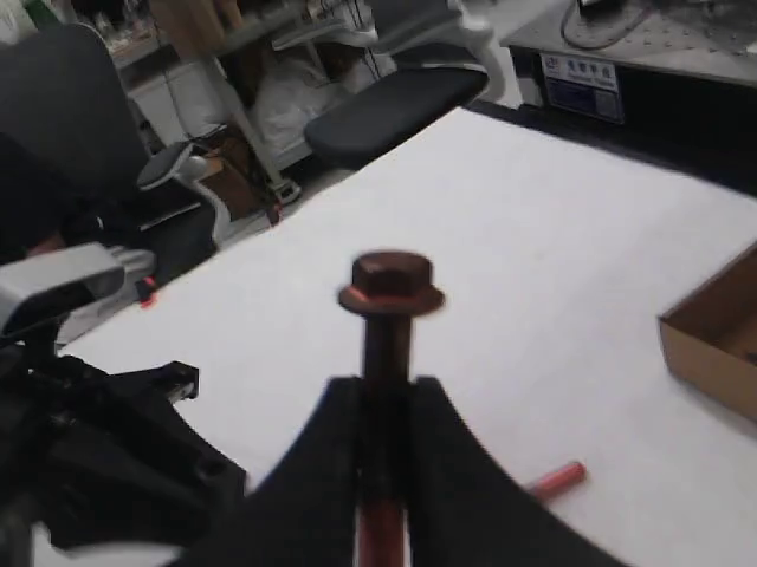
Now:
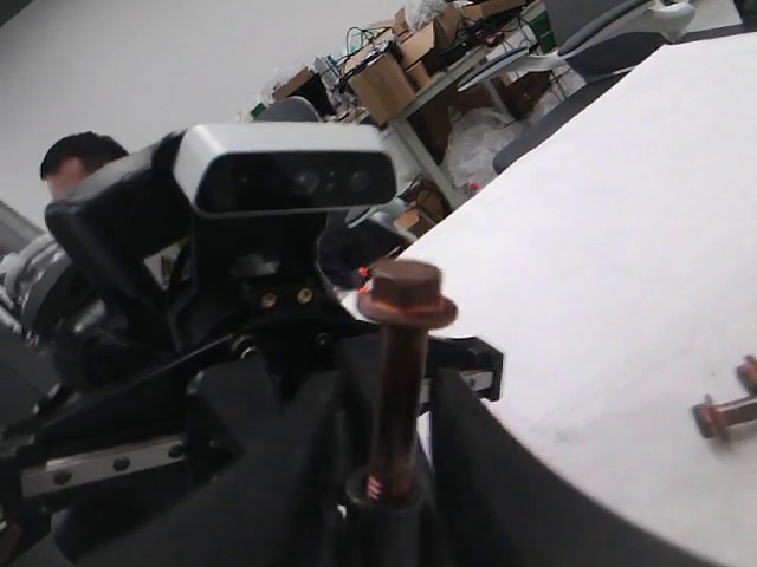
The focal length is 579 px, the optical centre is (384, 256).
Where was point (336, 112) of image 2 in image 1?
[133, 27]
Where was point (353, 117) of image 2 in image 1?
[152, 39]
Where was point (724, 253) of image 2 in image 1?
[464, 375]
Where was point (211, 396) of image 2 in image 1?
moved
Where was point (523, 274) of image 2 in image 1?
[306, 344]
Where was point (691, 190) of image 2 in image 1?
[451, 294]
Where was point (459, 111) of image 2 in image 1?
[274, 57]
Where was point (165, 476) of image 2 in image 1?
out of view
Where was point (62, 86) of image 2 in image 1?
out of view
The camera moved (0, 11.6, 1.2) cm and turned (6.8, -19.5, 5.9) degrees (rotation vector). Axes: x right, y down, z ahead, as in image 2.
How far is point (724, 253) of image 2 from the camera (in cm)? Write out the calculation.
Match in image 1: (464, 375)
Lens distortion: small
With the camera's turn undone = (464, 375) rotated by (-6.8, 19.5, -5.9) degrees = (709, 447)
Shift in y = 447 - 253 = 194 px
Pixels from centre = 447 - 256 = 191 px
Depth = (focal length * move down - pixels from centre * move ahead) / shift = (579 * 11.6 - 191 * 1.2) / 194 = (6716.4 - 229.2) / 194 = 6487.2 / 194 = 33.4 cm
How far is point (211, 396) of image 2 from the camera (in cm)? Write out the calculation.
Match in image 1: it moved, so can't triangulate
Depth by eye ~ 13.9 cm
